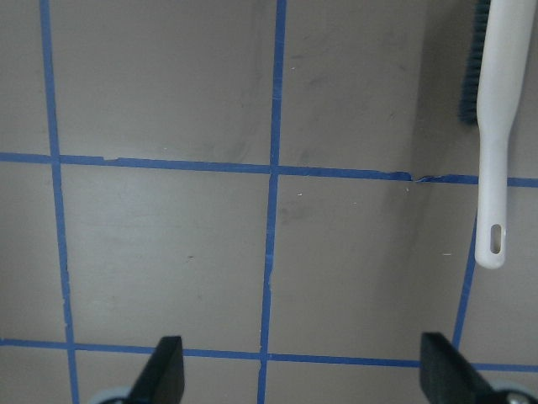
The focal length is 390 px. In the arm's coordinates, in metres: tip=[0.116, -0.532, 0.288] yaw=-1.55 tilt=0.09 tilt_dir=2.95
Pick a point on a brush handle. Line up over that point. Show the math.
Brush handle: at (510, 18)
Going straight down, the gripper lands at: (286, 207)
Offset right in the image ~ 0.200 m
Offset up in the image ~ 0.182 m
Image right, in the arm's axes = (cos(yaw), sin(yaw)) = (cos(-1.55), sin(-1.55)) = (0.021, -1.000)
Image up, in the arm's axes = (-sin(yaw), cos(yaw)) = (1.000, 0.021)
Move = offset right * image right + offset up * image up = 0.200 * (0.021, -1.000) + 0.182 * (1.000, 0.021) = (0.186, -0.196) m
New position = tip + move = (0.116, -0.532) + (0.186, -0.196) = (0.302, -0.728) m
Length of the move = sqrt(0.186**2 + (-0.196)**2) = 0.270 m
Lined up before moving (within 0.02 m)? 0.270 >= 0.02, so no
